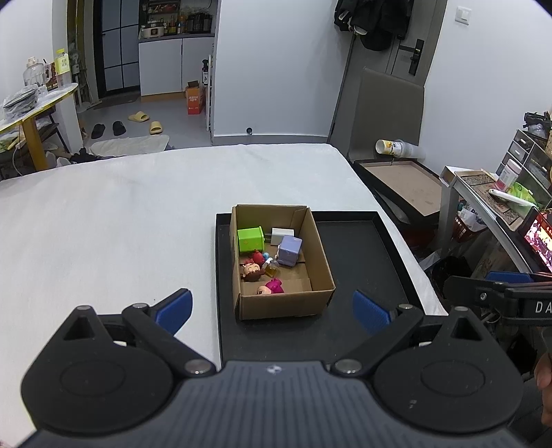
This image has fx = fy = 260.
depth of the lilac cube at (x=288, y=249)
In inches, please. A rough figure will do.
The depth is 19in.
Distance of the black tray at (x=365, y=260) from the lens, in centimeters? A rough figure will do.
Approximately 56cm.
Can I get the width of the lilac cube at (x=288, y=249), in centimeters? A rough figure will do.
Somewhere near 4cm.
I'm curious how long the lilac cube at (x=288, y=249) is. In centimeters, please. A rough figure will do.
Estimated 6cm.
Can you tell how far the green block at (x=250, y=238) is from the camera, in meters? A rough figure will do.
I'd estimate 0.49m.
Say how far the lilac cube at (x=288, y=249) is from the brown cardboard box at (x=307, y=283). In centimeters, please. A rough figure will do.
Roughly 8cm in a straight line.
